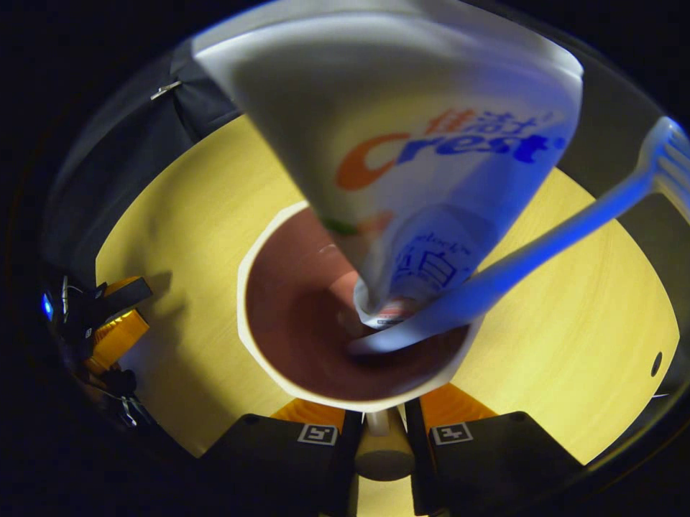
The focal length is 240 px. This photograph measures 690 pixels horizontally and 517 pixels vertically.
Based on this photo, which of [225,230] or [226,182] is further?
[226,182]

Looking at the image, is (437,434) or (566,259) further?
(566,259)

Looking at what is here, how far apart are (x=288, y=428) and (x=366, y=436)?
3.1 centimetres

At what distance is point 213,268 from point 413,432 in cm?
25.3

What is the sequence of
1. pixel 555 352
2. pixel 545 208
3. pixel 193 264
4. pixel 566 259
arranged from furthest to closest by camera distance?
pixel 193 264 → pixel 545 208 → pixel 566 259 → pixel 555 352

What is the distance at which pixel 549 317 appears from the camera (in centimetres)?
13.9

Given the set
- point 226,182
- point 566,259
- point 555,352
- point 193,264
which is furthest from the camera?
point 226,182

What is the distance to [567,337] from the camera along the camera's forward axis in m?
0.125

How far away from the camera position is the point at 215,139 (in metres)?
0.395

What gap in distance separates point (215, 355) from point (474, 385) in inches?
9.50

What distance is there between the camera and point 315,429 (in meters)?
0.064

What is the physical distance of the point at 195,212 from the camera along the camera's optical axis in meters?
0.287

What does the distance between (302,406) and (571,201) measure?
1.165 ft

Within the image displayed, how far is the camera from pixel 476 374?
0.139m

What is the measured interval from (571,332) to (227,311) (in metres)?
0.337

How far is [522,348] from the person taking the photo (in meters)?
0.136

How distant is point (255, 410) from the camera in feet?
0.527

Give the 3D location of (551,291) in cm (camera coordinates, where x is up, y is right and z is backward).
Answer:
(-3.4, 18.8, -14.7)

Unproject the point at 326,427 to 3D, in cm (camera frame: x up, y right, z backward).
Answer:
(-7.2, -1.0, -6.5)

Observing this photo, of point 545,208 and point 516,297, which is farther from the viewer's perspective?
point 545,208

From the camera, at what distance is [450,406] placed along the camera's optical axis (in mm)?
75

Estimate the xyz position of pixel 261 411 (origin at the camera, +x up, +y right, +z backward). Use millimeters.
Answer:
(-157, -85, -160)

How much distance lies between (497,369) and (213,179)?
0.452 m
